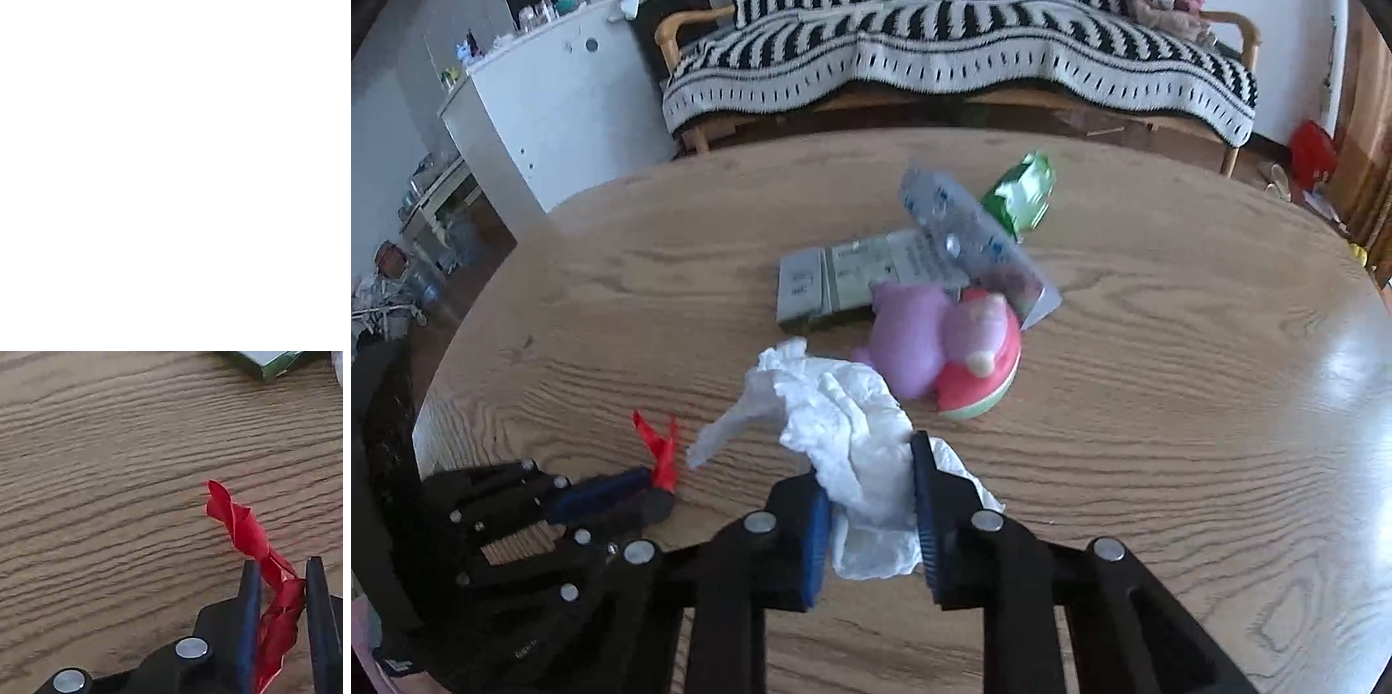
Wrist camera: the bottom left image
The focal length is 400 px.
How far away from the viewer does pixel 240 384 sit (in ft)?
0.635

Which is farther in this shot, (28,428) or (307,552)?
(28,428)

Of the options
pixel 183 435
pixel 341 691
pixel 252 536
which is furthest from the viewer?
pixel 183 435

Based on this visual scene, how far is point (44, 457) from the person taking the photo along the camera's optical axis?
176mm

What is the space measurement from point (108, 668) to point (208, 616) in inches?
2.12

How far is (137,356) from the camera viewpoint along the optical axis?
0.210m

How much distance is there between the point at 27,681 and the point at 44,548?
5.2 cm

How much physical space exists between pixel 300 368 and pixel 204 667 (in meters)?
0.180

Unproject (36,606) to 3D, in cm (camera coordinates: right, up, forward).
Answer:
(-5.1, -3.1, 14.0)

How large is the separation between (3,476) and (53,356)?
0.088 m

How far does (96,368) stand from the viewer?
0.677 ft

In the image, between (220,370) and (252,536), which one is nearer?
(252,536)

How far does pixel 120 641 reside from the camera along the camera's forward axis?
0.133 metres

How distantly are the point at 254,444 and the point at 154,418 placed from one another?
0.160 feet

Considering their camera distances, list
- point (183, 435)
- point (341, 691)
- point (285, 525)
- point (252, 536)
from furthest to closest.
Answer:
1. point (183, 435)
2. point (285, 525)
3. point (252, 536)
4. point (341, 691)

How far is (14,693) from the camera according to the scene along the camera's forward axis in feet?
0.408

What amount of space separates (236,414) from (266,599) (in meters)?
0.094

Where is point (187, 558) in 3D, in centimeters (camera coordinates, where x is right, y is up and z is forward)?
(0.6, -1.3, 14.7)

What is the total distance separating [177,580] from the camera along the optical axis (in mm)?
142

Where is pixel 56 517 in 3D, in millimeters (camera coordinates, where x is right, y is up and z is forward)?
(-47, 1, 159)

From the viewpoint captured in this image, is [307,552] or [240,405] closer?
[307,552]

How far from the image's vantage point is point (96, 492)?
16.4 centimetres

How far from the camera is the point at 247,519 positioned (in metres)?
0.126
